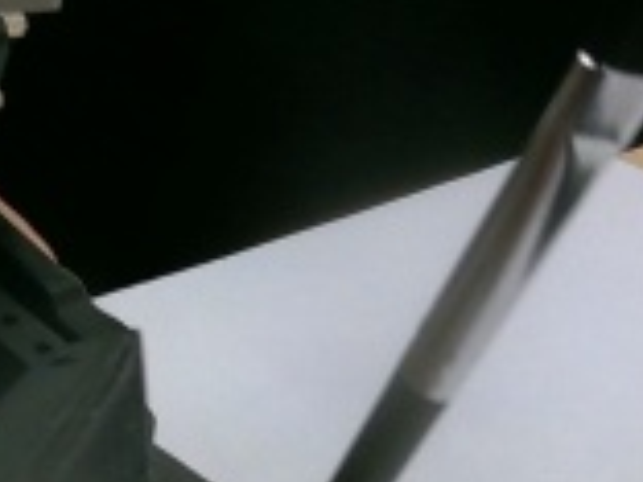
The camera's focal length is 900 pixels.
**The surface at (63, 414) is it farther from camera than the surface at (393, 331)?**
No.

**is the brush handle at pixel (451, 352) nearer to camera compared to the surface at (401, 162)**
Yes.

**From this vantage point, how far off is the surface at (583, 339), in inches? Leave out the unit.**
15.7

**Find the distance between the surface at (438, 232) and the camera. Give it in inches. Leave out the unit.**
20.3

**Distance of the surface at (410, 467) from the lens, in inches? Leave out the unit.**
13.3

